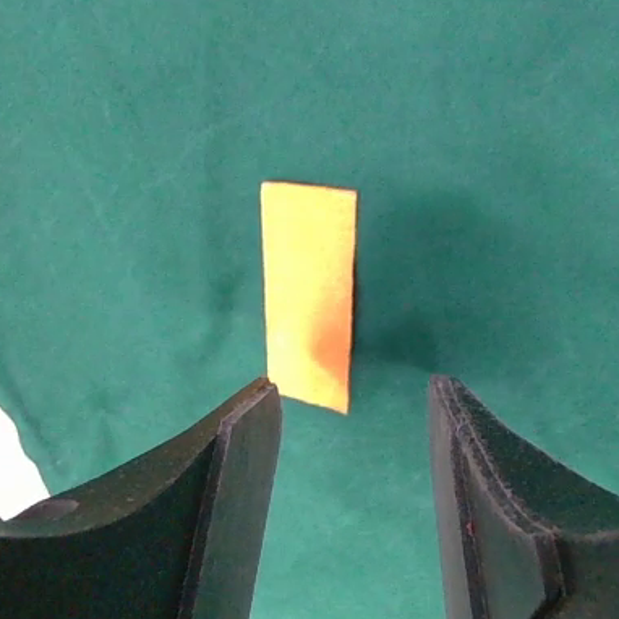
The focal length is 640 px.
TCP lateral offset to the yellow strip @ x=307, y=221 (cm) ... left by 1.1
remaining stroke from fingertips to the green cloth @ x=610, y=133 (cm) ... 2.5
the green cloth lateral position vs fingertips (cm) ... right by 5.2
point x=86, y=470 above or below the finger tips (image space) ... below
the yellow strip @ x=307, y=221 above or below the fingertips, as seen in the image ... above
